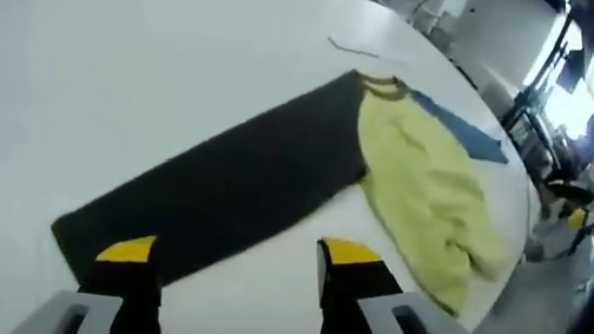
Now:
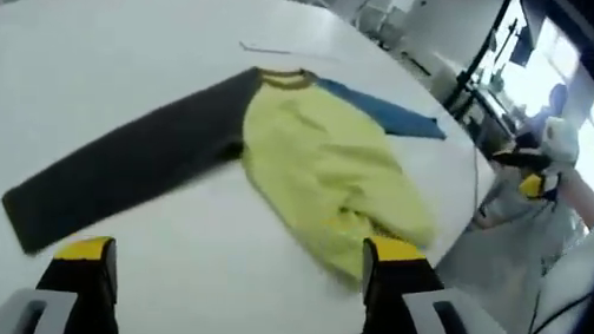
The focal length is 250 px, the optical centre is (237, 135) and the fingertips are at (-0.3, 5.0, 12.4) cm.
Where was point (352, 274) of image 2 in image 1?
[452, 309]
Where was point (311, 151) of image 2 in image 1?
[419, 176]
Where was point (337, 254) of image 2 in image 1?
[444, 289]
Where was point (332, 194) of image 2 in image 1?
[439, 225]
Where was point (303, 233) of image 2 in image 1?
[417, 268]
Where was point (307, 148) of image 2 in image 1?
[415, 172]
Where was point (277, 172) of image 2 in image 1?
[394, 199]
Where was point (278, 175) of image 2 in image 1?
[395, 202]
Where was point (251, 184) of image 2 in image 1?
[372, 211]
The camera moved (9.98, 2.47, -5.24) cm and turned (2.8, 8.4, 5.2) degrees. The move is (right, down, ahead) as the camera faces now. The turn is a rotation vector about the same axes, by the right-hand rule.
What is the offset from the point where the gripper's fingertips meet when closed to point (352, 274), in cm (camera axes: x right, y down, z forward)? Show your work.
In image 1: (452, 309)
Lens distortion: too large to triangulate
Estimated depth ≈ 20.8 cm
Right of the camera ≈ 11.7 cm
Down from the camera ≈ 14.3 cm
Offset = (right, down, depth) - fingertips = (11.7, 14.3, 20.8) - (-0.3, 5.0, 12.4) = (12.0, 9.3, 8.4) cm
Is that point where the fingertips would close? no
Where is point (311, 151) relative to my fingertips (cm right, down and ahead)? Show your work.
In image 1: (419, 176)
Lens distortion: too large to triangulate
Estimated depth ≈ 34.0 cm
Right of the camera ≈ 10.4 cm
Down from the camera ≈ 2.3 cm
Offset = (right, down, depth) - fingertips = (10.4, 2.3, 34.0) - (-0.3, 5.0, 12.4) = (10.7, -2.7, 21.6) cm
Is that point where the fingertips would close? no
